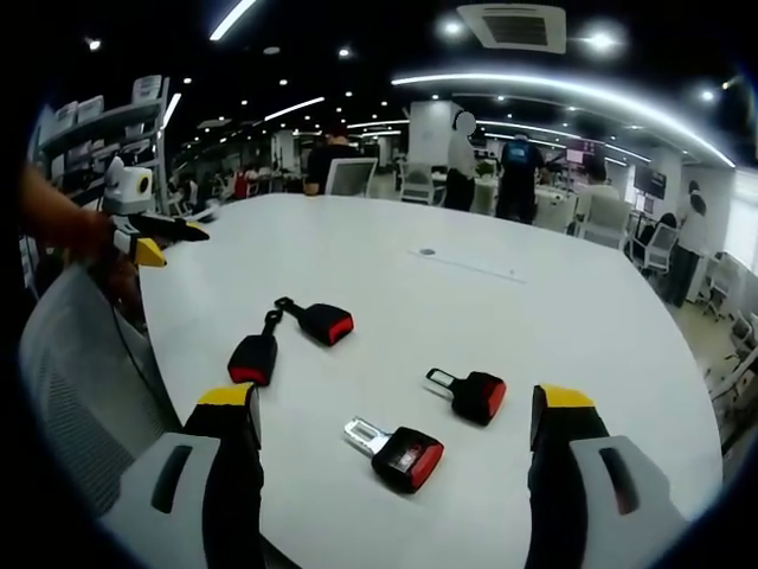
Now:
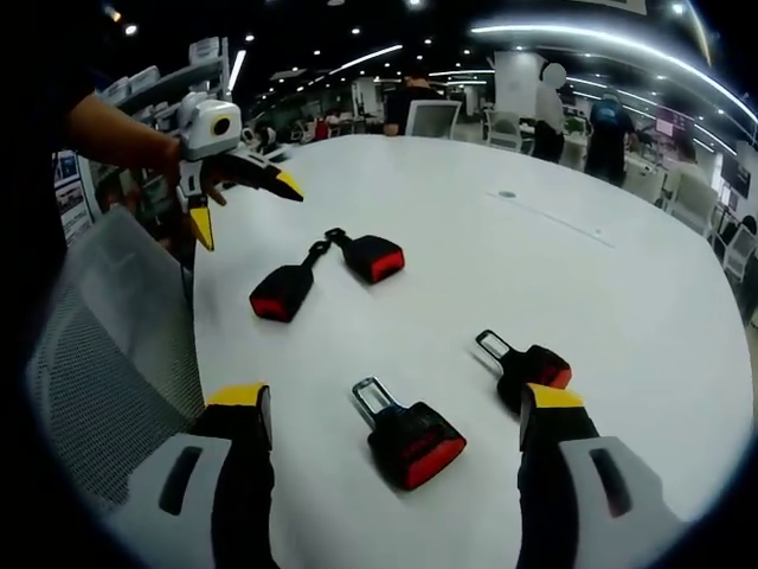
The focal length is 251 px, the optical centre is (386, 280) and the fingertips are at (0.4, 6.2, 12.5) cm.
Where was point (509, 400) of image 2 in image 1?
[468, 414]
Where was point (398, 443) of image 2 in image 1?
[395, 457]
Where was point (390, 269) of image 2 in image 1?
[343, 332]
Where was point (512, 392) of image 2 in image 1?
[468, 409]
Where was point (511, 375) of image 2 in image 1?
[459, 397]
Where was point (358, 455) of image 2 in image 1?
[365, 478]
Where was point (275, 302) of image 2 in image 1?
[252, 370]
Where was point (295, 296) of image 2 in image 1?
[268, 363]
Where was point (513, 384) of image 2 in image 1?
[464, 403]
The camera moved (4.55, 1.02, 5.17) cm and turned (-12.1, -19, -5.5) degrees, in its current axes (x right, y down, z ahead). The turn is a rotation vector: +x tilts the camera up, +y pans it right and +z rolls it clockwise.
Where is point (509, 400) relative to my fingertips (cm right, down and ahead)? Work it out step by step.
Same point in image 1: (468, 414)
Lens distortion: too large to triangulate
Estimated depth ≈ 15.4 cm
Right of the camera ≈ 9.1 cm
Down from the camera ≈ 8.9 cm
Offset = (right, down, depth) - fingertips = (9.1, 8.9, 15.4) - (0.4, 6.2, 12.5) = (8.7, 2.7, 2.9) cm
Between the fingers? no
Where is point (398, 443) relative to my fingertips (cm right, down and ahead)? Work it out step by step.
Same point in image 1: (395, 457)
Lens distortion: too large to triangulate
Estimated depth ≈ 12.2 cm
Right of the camera ≈ 0.7 cm
Down from the camera ≈ 9.4 cm
Offset = (right, down, depth) - fingertips = (0.7, 9.4, 12.2) - (0.4, 6.2, 12.5) = (0.3, 3.2, -0.3) cm
Between the fingers? no
